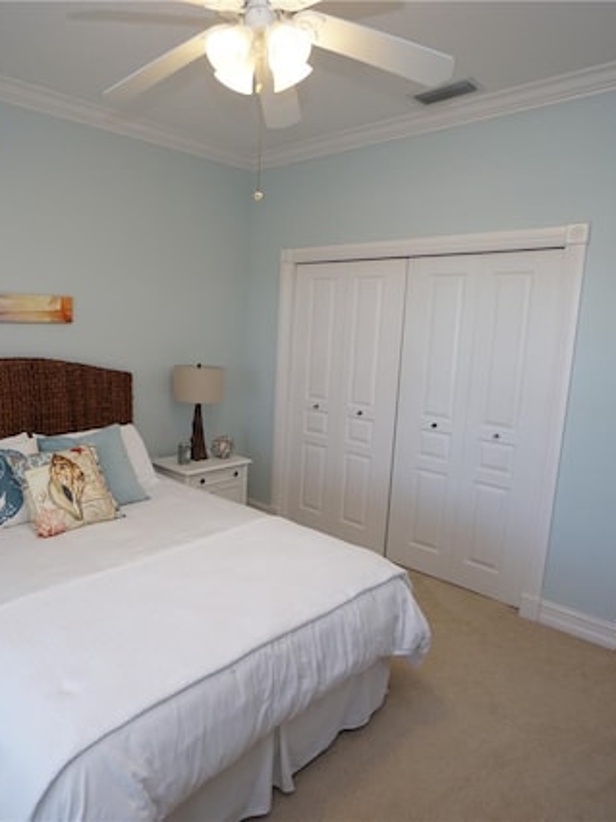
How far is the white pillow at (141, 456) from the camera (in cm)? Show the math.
Edges: (126, 424), (152, 487)
Physical size: about 38.3 cm
Size in the image = sqrt((152 - 126)^2 + (487 - 424)^2) = 68 px
Focal length: about 550 px
Distance = focal length * physical size / size in the image = 550 * 38.3 / 68 = 309.8 cm
